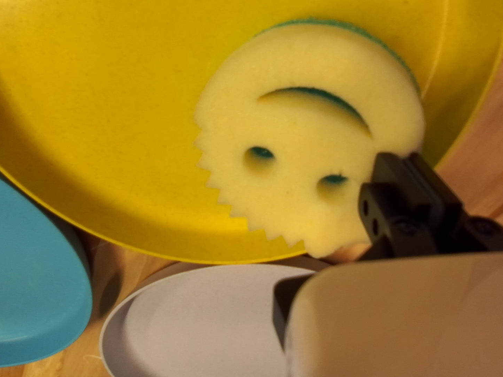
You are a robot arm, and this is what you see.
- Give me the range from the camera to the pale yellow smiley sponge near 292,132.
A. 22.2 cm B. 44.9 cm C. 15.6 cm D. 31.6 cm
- C
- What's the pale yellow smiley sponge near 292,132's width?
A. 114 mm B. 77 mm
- B
